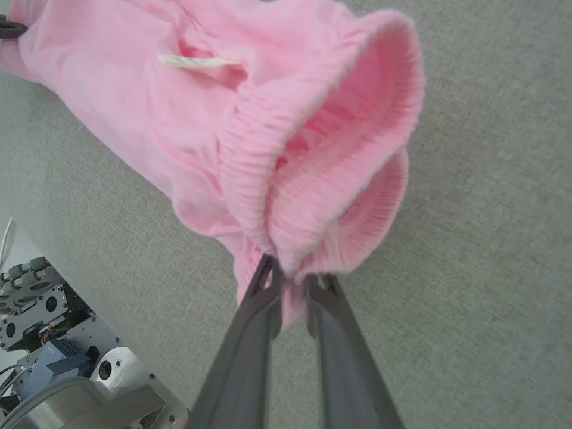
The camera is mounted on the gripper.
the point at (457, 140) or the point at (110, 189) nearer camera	The point at (457, 140)
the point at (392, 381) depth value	136 millimeters
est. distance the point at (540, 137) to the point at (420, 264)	79 millimeters
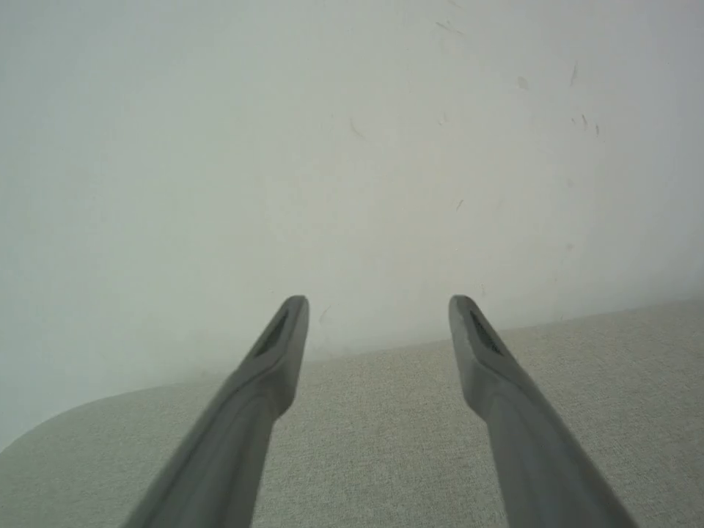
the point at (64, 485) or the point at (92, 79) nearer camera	The point at (64, 485)
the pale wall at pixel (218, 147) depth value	430 millimeters
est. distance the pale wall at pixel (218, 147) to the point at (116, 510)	350 millimeters
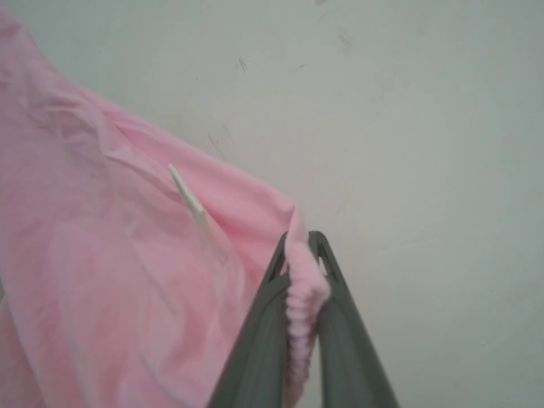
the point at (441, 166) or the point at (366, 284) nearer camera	The point at (441, 166)
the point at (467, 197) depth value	225 millimeters
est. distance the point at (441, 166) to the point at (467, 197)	36 millimeters
